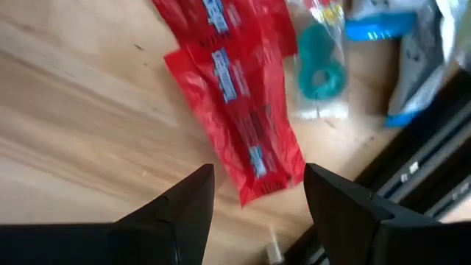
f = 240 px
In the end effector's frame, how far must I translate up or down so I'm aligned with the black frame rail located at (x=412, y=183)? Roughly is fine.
3 centimeters down.
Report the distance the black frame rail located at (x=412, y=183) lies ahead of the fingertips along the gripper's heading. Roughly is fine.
Approximately 4 centimeters.
